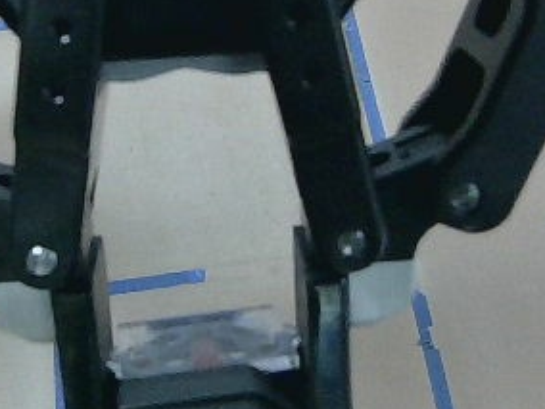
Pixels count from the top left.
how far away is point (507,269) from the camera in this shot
606 mm
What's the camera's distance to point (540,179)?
634 mm
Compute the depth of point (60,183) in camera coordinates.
140 mm
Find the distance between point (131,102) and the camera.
672 mm
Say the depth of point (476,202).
152 mm
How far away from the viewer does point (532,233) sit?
617 mm
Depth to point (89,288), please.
153 mm
